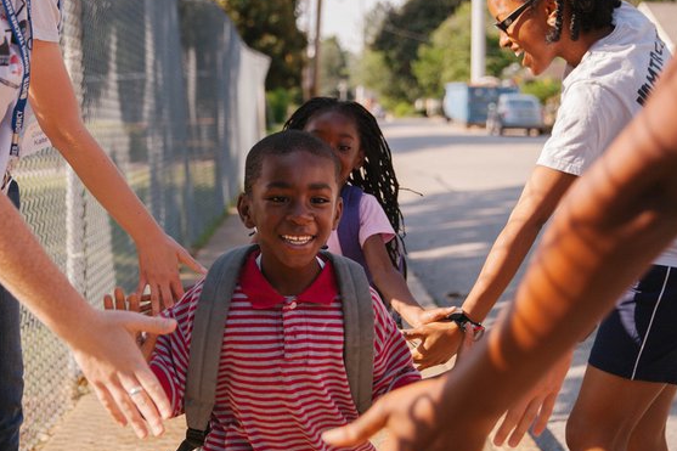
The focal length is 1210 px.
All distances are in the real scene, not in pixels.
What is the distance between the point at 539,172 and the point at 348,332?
674mm

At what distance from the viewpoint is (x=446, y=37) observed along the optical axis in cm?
7840

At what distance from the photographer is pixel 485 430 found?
1524mm

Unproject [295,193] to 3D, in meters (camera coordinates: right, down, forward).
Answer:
(-0.11, -0.08, 3.18)

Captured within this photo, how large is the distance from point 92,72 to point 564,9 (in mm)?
3342

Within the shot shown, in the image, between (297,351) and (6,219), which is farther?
(297,351)

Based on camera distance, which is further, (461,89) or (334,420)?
(461,89)

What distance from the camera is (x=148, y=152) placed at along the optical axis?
28.3 feet

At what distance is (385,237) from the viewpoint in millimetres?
4027

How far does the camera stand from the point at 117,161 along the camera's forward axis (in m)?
6.93

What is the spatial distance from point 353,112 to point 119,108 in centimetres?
302

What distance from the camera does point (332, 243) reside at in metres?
3.96

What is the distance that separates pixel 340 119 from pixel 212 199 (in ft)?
32.7

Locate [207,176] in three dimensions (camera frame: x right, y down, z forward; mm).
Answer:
(-1478, -547, 13588)

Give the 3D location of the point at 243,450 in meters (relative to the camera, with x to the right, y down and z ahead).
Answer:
(-0.25, 0.58, 3.14)

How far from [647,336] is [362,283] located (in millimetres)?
772

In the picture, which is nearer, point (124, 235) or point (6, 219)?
point (6, 219)

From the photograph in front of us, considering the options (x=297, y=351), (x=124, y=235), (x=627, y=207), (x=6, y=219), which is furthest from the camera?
(x=124, y=235)

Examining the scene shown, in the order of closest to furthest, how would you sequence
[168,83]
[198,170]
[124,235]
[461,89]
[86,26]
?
[86,26] → [124,235] → [168,83] → [198,170] → [461,89]

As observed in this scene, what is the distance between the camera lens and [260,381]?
3.10 metres

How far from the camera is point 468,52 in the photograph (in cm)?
7214

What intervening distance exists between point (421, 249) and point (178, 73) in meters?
3.07

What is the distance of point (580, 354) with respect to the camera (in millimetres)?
7223
